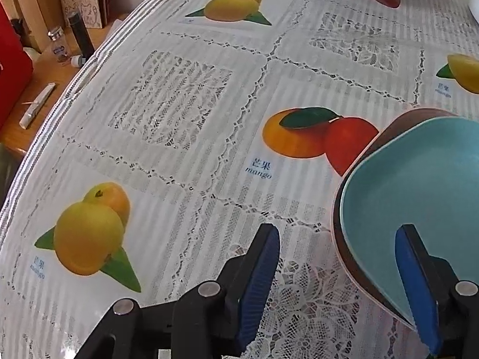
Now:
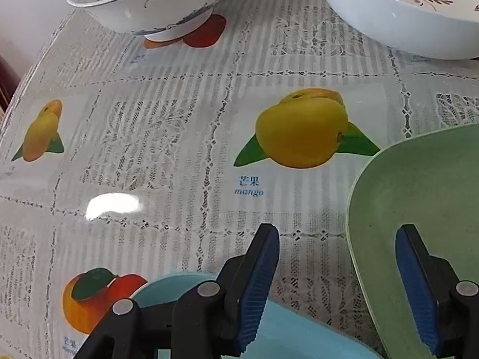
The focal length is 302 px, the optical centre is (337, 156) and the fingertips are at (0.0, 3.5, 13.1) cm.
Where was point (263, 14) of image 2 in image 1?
[424, 3]
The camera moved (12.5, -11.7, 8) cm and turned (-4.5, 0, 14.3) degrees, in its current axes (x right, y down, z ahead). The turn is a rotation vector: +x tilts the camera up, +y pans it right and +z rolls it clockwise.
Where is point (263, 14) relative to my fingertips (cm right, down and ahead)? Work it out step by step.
Match in image 1: (424, 3)
Lens distortion: too large to triangulate
Depth by eye ≈ 24.9 cm
Right of the camera ≈ -6.8 cm
Down from the camera ≈ -13.0 cm
Offset = (right, down, depth) − fingertips = (-6.8, -13.0, 24.9) − (0.0, 3.5, 13.1) = (-6.8, -16.5, 11.8) cm
Between the fingers? no
